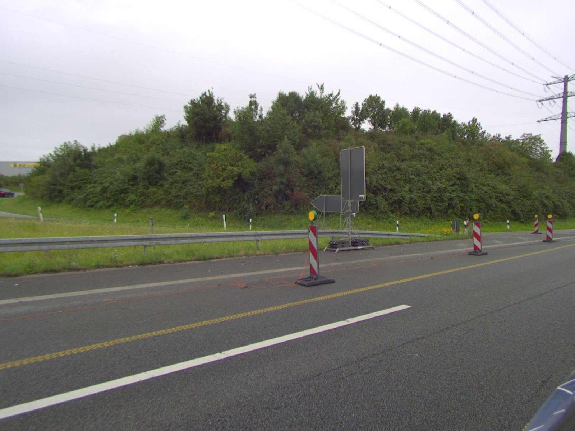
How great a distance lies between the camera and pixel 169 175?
125ft

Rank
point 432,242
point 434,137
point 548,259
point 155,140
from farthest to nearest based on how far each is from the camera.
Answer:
1. point 434,137
2. point 155,140
3. point 432,242
4. point 548,259

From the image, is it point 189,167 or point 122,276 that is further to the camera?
point 189,167

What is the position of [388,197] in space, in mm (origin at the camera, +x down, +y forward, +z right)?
(-1751, 35272, 9930)

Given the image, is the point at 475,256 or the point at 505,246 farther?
the point at 505,246

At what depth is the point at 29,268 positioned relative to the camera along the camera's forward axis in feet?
26.9

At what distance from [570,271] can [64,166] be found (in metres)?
54.9

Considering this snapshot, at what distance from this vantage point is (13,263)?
8470mm

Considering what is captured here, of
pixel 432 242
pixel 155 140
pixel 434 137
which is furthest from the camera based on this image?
pixel 434 137

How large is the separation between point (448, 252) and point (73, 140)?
53117mm

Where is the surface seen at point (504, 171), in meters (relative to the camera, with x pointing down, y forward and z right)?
(-5.94, 50.76, 30.52)

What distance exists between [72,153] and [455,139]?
51.9 metres

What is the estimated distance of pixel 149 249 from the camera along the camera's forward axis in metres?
11.1

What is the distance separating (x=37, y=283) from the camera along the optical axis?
7041 millimetres

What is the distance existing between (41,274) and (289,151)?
27.3 m

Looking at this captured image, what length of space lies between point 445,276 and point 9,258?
11.7m

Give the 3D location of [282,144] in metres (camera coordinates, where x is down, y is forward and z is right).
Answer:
(-7.20, 37.73, -0.59)

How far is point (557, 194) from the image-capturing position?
51985mm

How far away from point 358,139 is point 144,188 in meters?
25.0

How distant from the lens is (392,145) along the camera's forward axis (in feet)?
148

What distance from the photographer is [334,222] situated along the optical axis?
106ft

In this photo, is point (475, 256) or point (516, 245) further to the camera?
point (516, 245)

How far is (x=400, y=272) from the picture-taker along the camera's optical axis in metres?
8.86
